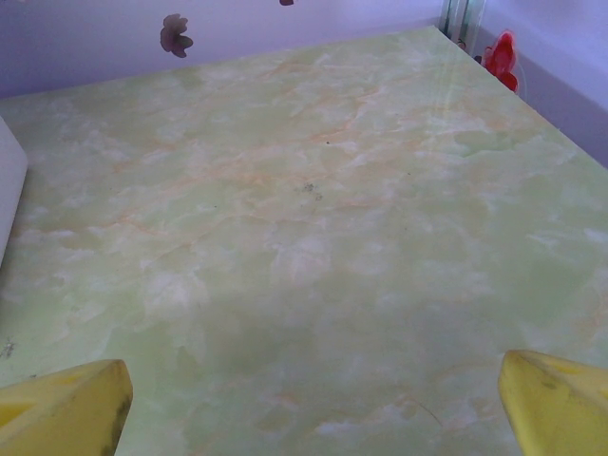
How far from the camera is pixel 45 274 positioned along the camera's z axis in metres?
0.212

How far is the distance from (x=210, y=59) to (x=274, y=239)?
0.286m

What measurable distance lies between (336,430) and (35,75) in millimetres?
440

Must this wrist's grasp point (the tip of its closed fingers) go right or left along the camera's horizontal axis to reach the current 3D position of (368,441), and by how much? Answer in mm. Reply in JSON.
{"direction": "right", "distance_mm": 22}

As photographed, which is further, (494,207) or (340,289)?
(494,207)

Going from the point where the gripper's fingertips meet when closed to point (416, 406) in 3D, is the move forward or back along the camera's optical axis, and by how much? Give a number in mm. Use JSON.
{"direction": "forward", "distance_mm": 59}

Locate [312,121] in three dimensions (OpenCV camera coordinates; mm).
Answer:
(4, -87, 298)

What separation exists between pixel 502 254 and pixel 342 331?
0.098 m

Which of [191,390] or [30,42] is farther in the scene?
[30,42]

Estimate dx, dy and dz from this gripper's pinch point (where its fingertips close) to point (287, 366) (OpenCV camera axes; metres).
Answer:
(-0.010, 0.026, 0.074)

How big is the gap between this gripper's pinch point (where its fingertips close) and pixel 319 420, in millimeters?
72

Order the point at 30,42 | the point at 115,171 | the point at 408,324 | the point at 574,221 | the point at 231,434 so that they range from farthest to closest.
the point at 30,42, the point at 115,171, the point at 574,221, the point at 408,324, the point at 231,434

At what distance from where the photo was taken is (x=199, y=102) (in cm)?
33.1

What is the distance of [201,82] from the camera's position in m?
0.357

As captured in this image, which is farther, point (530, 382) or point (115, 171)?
point (115, 171)

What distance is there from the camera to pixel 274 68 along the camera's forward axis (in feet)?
1.195

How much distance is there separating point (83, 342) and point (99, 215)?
9.3 cm

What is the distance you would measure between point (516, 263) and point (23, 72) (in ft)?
1.543

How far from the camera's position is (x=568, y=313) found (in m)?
0.173

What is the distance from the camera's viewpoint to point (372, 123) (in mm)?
289

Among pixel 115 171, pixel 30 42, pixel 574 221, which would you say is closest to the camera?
pixel 574 221

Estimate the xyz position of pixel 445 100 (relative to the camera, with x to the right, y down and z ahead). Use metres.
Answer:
(0.115, -0.106, 0.305)

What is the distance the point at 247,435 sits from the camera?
0.149 metres

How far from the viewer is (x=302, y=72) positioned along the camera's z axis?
0.355m

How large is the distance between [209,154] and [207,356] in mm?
159

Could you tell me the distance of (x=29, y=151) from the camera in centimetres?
29.9

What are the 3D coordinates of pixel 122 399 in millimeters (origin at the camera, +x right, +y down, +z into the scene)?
(-46, 43, 92)
